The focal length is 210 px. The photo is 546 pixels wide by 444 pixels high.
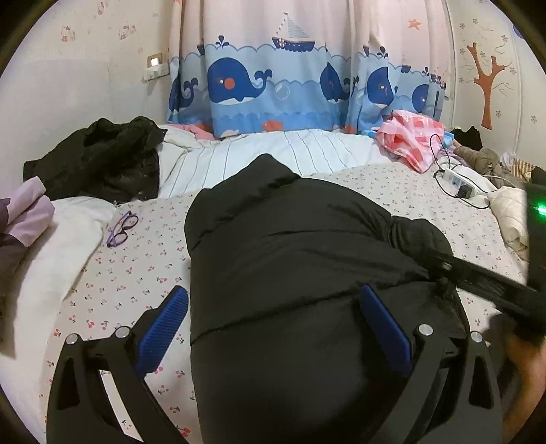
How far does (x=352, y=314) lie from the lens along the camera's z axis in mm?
108

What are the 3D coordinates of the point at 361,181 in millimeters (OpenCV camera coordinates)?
(254, -135, 554)

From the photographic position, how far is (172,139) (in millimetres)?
703

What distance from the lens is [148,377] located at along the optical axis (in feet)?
0.56

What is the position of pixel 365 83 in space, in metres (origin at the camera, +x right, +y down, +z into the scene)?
(0.431, -0.681, 0.739)

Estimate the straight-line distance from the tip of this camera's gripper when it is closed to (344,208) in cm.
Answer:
10.6

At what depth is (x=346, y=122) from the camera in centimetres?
89.5

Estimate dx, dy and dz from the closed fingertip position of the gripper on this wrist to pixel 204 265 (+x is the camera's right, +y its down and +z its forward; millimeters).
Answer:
(-59, -3, 43)

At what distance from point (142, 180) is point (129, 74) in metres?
0.80

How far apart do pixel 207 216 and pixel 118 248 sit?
12.37 inches

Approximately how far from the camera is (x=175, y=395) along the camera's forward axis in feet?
0.52

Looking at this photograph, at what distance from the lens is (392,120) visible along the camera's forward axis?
0.79 metres

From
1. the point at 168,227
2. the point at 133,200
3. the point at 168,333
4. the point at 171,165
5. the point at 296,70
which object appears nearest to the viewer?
the point at 168,333

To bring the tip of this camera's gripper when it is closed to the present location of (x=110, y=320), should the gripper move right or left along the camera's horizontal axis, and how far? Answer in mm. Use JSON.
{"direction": "left", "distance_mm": 248}

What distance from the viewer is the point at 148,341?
6.3 centimetres

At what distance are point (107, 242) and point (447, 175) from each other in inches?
45.05

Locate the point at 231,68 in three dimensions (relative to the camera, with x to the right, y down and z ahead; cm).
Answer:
(-18.0, -70.1, 71.1)

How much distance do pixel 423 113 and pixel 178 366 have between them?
157.2cm

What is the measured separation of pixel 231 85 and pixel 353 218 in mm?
878

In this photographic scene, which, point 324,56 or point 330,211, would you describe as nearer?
point 330,211

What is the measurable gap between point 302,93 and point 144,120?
706mm

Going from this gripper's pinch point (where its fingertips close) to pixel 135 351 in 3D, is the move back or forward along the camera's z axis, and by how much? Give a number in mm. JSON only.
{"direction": "back", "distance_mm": 75}

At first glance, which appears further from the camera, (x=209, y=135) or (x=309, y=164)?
(x=209, y=135)

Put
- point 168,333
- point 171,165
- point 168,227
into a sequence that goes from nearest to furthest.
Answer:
point 168,333
point 168,227
point 171,165

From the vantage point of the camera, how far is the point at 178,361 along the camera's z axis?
0.20 m

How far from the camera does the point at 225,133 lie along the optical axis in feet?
2.83

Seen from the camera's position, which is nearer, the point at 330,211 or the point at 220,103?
the point at 330,211
